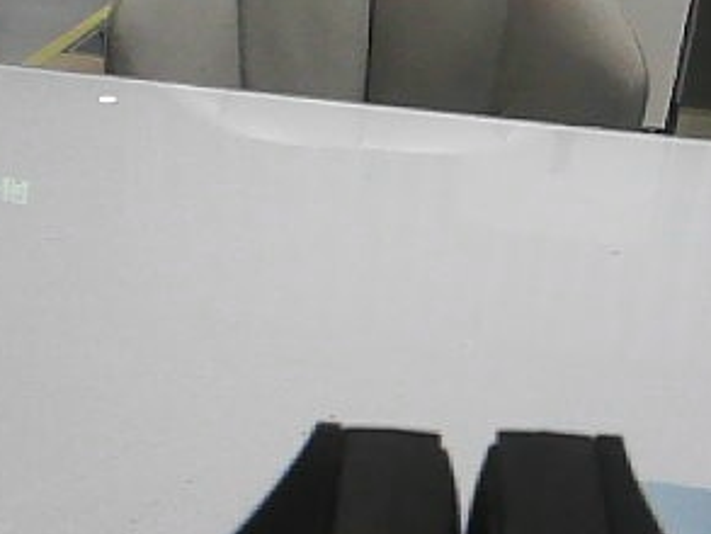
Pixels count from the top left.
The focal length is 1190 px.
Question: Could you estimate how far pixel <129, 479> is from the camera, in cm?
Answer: Estimated at 44.2 cm.

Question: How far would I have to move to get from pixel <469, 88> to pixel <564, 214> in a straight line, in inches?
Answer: 17.6 in or so.

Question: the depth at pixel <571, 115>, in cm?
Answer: 108.8 cm.

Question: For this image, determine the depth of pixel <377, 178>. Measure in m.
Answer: Roughly 0.757 m from the viewpoint.

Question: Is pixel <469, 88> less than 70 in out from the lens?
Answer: yes

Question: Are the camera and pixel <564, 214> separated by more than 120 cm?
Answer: no

